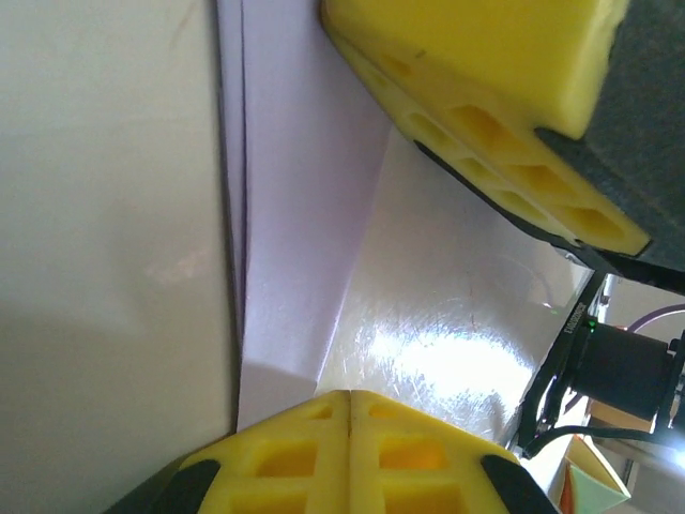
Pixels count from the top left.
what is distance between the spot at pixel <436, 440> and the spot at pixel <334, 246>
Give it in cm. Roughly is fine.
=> 4 centimetres
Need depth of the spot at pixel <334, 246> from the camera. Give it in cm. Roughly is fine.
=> 8 centimetres
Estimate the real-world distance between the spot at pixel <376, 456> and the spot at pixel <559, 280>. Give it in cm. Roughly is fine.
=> 24 centimetres
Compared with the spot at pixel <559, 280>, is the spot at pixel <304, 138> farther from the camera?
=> no
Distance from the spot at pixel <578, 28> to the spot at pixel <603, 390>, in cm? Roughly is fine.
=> 35 centimetres
